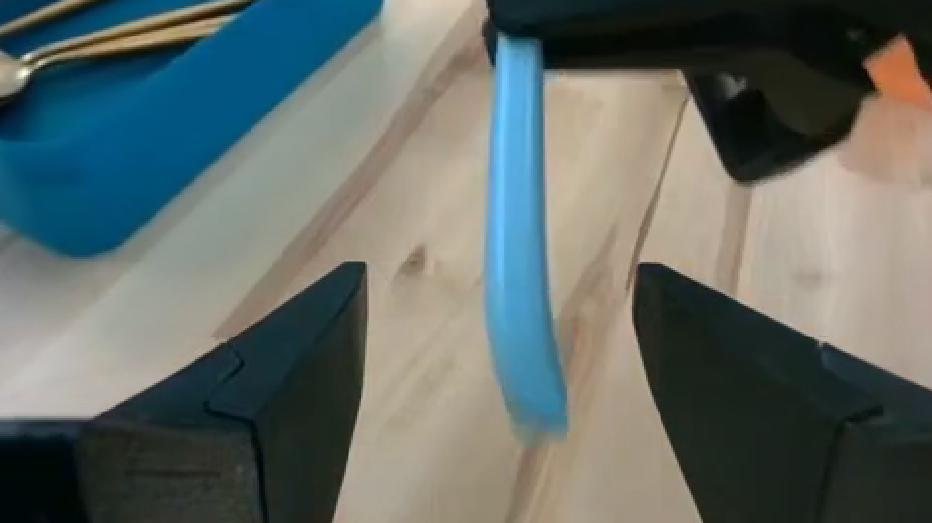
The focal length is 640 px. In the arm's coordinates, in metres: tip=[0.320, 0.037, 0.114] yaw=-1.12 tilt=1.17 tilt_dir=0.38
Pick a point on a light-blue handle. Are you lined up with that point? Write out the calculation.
Light-blue handle: pixel (514, 172)
Where the gripper would land if lowered straight down: (505, 288)
Offset right in the picture: about -0.003 m
Offset up in the picture: about 0.008 m
Picture right, in the arm's axes = (cos(yaw), sin(yaw)) = (cos(-1.12), sin(-1.12)) = (0.436, -0.900)
Picture up, in the arm's axes = (-sin(yaw), cos(yaw)) = (0.900, 0.436)
Move = offset right * picture right + offset up * picture up = -0.003 * (0.436, -0.900) + 0.008 * (0.900, 0.436) = (0.006, 0.006) m
Target = tip + move = (0.320, 0.037) + (0.006, 0.006) = (0.326, 0.043) m
Distance to move = sqrt(0.006^2 + 0.006^2) = 0.008 m
Lined up (within 0.02 m)? 0.008 < 0.02, so yes
